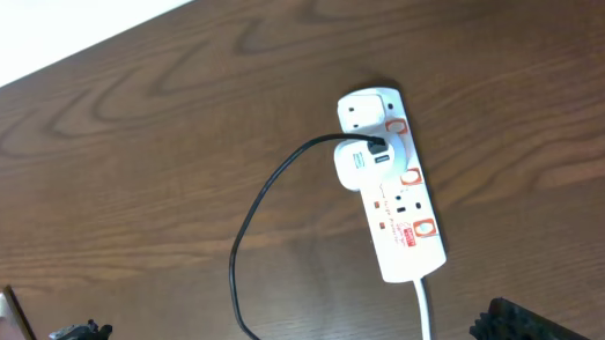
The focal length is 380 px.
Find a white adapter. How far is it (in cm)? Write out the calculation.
Position in the image: (380, 172)
Endpoints: (356, 92), (412, 280)
Apparent size = sqrt((412 - 356)^2 + (280 - 92)^2) = 196 px
Physical size ≈ 20.7 cm
Depth = focal length * physical size / apparent size = 380 * 20.7 / 196 = 40.1 cm
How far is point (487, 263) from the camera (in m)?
0.382
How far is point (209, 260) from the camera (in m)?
0.476
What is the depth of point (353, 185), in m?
0.376
